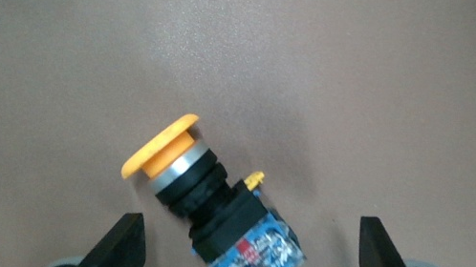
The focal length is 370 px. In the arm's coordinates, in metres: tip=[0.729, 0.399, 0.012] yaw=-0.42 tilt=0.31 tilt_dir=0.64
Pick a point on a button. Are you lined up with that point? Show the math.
Button: pixel (205, 207)
Spot straight below the gripper: (255, 224)
Gap right in the picture ≈ -0.021 m
Gap up in the picture ≈ 0.010 m
Picture right, in the arm's axes = (cos(yaw), sin(yaw)) = (cos(-0.42), sin(-0.42)) = (0.913, -0.408)
Picture up, in the arm's axes = (-sin(yaw), cos(yaw)) = (0.408, 0.913)
Move = gap right · picture right + gap up · picture up = -0.021 · (0.913, -0.408) + 0.010 · (0.408, 0.913) = (-0.015, 0.018) m
Target = tip + move = (0.729, 0.399) + (-0.015, 0.018) = (0.714, 0.417) m
Length of the move = √((-0.015)² + 0.018²) = 0.023 m
Lined up (within 0.02 m)? 0.023 ≥ 0.02, so no
